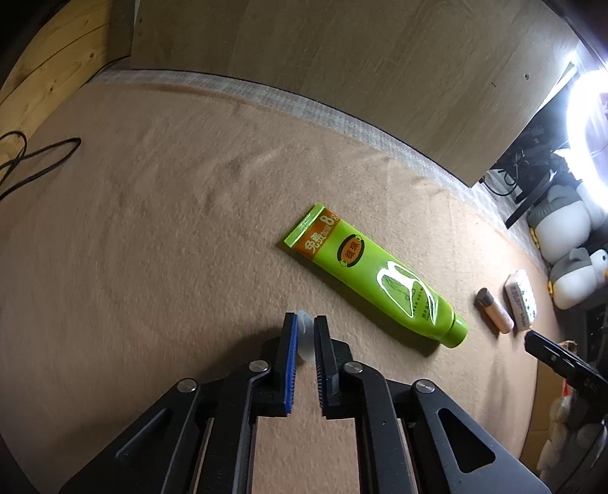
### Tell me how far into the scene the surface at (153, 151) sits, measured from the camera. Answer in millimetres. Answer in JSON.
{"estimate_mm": 146}

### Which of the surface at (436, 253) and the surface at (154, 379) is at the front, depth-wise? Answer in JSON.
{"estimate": "surface at (154, 379)"}

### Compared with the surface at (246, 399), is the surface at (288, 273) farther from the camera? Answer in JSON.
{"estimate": true}

